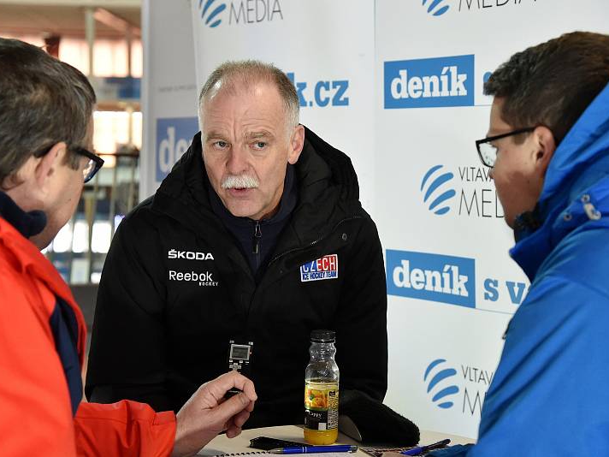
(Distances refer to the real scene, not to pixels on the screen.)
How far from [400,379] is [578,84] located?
2.37m

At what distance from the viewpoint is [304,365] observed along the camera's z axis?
2.40 meters

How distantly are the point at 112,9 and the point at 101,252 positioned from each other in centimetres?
318

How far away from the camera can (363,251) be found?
246 cm

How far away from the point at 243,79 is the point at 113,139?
7793 millimetres

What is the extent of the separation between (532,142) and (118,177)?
6833 millimetres

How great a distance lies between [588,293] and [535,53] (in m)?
0.44

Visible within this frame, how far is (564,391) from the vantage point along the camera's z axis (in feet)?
3.77

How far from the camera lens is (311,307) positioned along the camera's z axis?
2381 mm

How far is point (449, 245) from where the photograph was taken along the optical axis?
3.34 m

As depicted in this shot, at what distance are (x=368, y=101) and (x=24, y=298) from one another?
252cm

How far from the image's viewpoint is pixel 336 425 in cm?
183

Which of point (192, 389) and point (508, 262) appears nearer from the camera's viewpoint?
point (192, 389)

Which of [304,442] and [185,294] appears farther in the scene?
[185,294]

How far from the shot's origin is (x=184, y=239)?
7.74 ft

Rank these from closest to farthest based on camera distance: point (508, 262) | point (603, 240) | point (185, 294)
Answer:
point (603, 240) < point (185, 294) < point (508, 262)

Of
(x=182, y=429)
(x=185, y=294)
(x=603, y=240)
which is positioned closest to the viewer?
(x=603, y=240)

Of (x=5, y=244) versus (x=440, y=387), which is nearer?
(x=5, y=244)

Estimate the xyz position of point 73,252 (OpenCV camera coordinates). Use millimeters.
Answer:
(-1966, 200, 7545)

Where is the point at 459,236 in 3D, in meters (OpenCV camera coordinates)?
(0.58, 0.03, 3.30)

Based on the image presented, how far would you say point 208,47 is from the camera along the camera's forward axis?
3.90m

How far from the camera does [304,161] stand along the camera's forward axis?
8.20 ft

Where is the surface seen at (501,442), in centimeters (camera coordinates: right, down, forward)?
(26, 28, 118)
